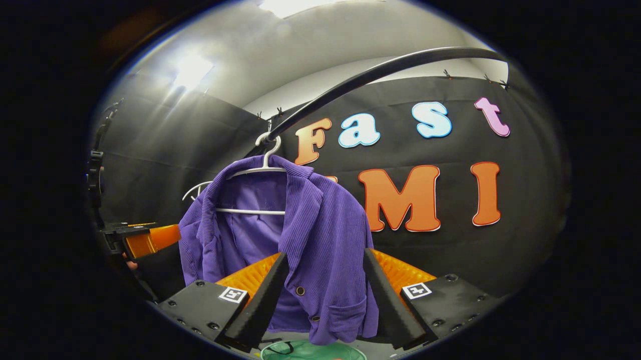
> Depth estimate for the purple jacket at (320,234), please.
0.278 meters
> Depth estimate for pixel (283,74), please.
2.007 meters
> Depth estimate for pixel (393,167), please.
0.686 meters
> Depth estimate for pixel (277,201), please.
0.351 meters
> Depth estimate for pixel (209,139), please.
0.964 meters
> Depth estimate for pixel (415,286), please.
0.064 meters
